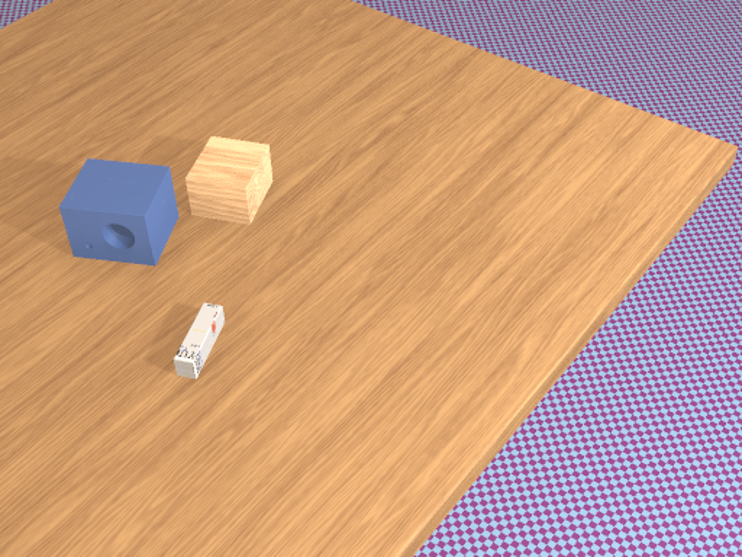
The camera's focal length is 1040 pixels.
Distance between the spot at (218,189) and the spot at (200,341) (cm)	19.2 cm
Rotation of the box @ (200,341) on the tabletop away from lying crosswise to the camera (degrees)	75 deg
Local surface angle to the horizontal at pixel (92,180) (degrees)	0 deg
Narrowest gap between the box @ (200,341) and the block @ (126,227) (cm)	9.4 cm
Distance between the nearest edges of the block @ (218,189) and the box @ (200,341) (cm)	13.7 cm
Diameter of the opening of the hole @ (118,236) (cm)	3.3 cm
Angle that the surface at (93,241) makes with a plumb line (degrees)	2 deg
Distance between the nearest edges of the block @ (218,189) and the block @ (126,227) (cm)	1.3 cm
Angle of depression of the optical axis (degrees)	44 deg
